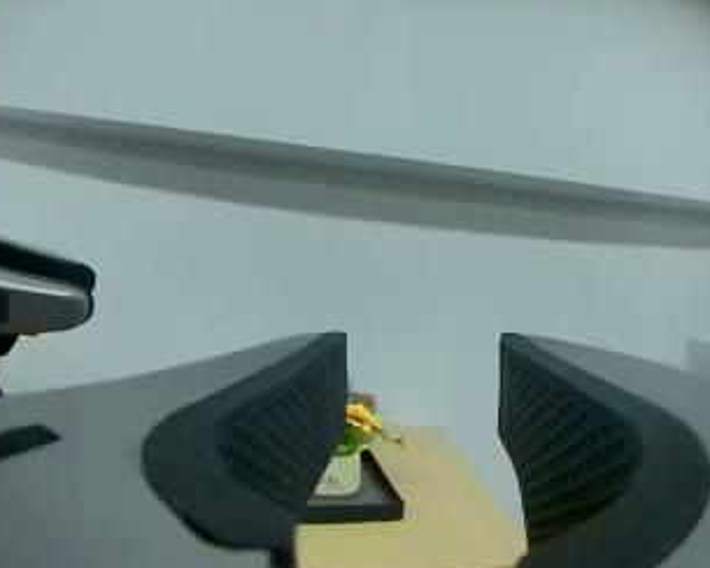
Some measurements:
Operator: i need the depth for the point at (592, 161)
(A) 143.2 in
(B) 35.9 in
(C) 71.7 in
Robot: B
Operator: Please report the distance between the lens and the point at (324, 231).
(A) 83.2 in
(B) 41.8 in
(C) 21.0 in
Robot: B
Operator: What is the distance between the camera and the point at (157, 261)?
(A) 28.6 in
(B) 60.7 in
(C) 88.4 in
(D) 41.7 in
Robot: D
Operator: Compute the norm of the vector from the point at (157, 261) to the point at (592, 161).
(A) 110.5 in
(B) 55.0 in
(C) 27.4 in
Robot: B
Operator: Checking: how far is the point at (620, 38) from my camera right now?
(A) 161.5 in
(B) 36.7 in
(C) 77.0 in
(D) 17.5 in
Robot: B
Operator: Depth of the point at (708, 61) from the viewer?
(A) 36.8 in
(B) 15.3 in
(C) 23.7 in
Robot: A
